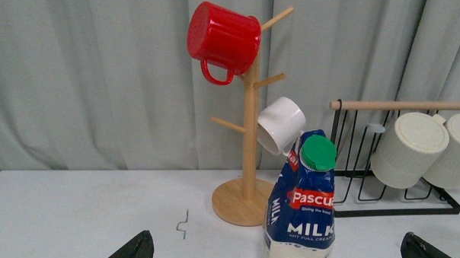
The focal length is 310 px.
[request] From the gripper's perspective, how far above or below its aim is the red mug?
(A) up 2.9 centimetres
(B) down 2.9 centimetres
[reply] A
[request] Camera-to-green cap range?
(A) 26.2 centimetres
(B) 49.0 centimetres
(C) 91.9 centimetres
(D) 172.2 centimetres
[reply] A
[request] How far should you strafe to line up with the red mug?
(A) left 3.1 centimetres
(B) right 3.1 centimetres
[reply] A
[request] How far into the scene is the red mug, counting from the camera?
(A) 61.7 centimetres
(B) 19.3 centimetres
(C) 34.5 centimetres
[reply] C
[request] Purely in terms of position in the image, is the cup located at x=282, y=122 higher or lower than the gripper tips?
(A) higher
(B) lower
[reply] A
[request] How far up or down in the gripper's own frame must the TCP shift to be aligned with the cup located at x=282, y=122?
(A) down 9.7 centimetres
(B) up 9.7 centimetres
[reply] A
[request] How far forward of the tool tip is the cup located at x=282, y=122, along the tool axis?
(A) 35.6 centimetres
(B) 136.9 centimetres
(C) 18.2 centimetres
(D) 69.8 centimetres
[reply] A
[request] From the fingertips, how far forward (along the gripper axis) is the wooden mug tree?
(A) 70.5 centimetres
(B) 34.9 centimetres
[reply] B
